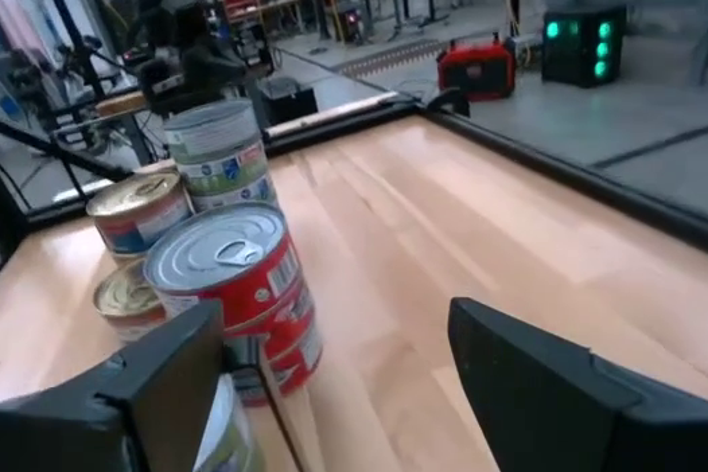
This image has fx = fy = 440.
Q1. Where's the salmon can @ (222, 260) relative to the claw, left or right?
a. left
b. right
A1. a. left

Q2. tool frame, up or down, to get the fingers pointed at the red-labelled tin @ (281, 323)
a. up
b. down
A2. b. down

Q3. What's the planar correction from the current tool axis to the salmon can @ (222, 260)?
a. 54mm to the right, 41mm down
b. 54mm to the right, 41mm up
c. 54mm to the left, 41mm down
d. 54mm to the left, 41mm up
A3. c. 54mm to the left, 41mm down

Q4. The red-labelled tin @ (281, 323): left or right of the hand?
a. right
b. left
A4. b. left

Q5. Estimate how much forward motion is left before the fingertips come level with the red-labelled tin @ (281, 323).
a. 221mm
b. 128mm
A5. b. 128mm

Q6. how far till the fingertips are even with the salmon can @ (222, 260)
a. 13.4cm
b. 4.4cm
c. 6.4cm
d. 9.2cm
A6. a. 13.4cm

